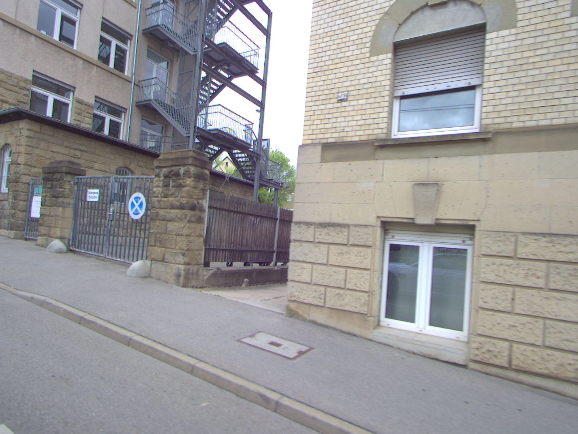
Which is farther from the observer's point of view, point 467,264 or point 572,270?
point 467,264

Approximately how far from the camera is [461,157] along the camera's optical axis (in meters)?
4.64

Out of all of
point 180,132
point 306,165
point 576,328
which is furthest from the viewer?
point 180,132

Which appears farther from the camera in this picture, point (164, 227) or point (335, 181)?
point (164, 227)

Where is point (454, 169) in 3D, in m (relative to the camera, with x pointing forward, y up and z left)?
(4.68, 0.59, -2.14)

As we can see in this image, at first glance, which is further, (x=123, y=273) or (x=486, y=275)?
(x=123, y=273)

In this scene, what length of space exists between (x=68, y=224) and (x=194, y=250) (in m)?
4.64

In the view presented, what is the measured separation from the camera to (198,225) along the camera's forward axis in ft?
23.7

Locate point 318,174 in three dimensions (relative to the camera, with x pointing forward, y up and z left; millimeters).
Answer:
(5644, 647, -455)

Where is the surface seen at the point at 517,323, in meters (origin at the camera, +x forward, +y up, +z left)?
(4.15, -1.19, -2.64)

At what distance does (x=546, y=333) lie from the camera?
404 centimetres

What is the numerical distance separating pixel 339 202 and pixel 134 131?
698 inches

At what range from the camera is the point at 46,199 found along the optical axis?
31.8 feet

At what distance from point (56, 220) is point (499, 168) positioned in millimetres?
10121

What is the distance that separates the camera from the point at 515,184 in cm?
435

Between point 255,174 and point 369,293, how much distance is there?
15696 mm

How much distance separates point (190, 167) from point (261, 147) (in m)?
13.6

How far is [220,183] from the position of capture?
723 inches

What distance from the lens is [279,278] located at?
395 inches

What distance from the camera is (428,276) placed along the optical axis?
5.00m

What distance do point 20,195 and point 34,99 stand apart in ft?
37.4

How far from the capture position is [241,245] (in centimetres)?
870

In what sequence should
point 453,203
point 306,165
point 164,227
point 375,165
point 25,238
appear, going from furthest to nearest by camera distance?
1. point 25,238
2. point 164,227
3. point 306,165
4. point 375,165
5. point 453,203
